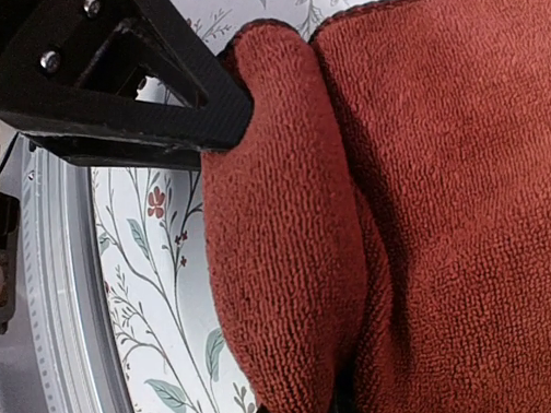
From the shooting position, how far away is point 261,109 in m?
0.103

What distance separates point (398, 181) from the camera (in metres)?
0.101

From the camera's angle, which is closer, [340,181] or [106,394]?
[340,181]

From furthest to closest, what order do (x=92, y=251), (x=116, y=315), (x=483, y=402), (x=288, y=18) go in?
(x=92, y=251), (x=116, y=315), (x=288, y=18), (x=483, y=402)

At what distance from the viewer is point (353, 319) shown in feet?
0.287

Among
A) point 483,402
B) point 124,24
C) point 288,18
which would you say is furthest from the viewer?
point 288,18

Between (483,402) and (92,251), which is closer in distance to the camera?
(483,402)

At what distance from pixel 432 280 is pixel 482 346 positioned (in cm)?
2.3

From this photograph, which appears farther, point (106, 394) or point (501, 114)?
point (106, 394)

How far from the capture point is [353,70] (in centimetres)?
11.3

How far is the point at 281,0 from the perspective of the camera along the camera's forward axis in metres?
0.142

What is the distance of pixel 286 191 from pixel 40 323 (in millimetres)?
300

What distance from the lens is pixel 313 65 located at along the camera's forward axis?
0.363ft

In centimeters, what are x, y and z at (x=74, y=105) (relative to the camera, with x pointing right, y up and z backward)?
(-5.6, 2.8, -9.1)

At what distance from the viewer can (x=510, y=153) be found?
3.28 inches

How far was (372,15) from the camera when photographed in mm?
112

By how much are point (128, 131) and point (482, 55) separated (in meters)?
0.103

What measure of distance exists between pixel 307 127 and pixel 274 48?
3.1 cm

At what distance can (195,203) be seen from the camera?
15.7 centimetres

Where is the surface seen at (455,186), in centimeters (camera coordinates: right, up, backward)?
(4.8, 0.6, -9.2)

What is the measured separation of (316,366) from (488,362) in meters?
0.046

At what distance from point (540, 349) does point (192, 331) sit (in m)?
0.130

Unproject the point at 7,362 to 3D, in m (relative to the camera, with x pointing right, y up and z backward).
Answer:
(-0.364, -0.205, -0.382)
